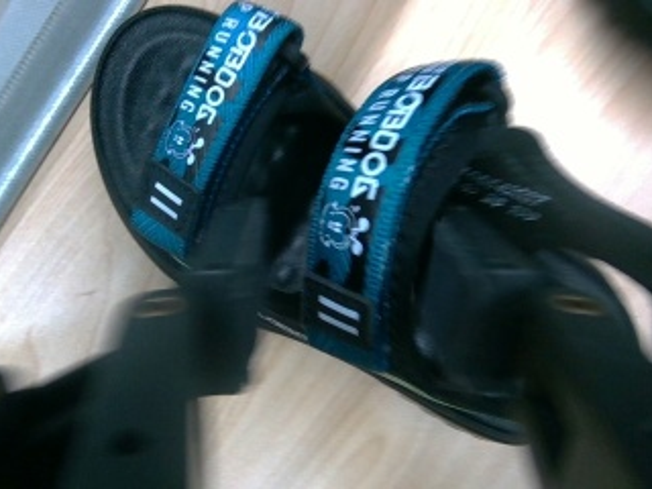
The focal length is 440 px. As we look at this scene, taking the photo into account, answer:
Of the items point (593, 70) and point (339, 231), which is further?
point (593, 70)

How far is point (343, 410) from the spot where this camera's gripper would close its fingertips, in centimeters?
8.8

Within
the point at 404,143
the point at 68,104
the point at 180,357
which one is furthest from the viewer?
the point at 68,104

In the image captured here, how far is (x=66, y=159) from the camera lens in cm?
16.6

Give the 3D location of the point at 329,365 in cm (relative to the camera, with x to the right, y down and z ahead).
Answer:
(0.1, 4.5, 16.6)

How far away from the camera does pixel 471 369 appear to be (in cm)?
8.1

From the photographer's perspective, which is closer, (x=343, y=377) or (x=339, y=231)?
(x=339, y=231)

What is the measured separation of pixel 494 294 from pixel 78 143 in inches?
6.30

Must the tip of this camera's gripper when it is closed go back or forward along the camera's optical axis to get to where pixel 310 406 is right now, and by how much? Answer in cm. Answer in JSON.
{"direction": "forward", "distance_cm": 5.8}

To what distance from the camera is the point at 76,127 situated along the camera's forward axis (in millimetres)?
166

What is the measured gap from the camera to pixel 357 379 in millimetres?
166

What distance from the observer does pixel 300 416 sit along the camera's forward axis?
0.17 metres

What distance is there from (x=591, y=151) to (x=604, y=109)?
0.054 feet

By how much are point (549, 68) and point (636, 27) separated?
0.04 meters

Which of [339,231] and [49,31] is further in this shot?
[49,31]

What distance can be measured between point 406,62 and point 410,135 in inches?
3.42

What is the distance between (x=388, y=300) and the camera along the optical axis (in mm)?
94

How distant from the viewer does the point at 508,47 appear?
0.543ft

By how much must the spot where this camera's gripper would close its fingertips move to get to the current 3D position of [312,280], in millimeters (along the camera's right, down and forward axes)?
(-4, 13, -8)

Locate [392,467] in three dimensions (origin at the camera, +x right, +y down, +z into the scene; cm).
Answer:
(2.5, 8.4, 16.6)

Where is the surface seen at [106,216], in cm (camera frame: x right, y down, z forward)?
(-8.4, -1.0, 16.6)

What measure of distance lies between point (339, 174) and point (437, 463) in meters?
0.12

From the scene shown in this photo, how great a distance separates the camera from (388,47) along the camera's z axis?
0.17 meters

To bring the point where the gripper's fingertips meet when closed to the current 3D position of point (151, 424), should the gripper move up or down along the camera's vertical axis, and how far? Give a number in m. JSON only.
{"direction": "down", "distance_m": 0.026}

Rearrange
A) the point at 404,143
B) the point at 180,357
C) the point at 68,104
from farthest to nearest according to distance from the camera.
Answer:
the point at 68,104, the point at 404,143, the point at 180,357

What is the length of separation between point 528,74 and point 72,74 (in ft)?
0.56

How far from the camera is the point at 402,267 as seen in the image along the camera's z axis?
9.4 cm
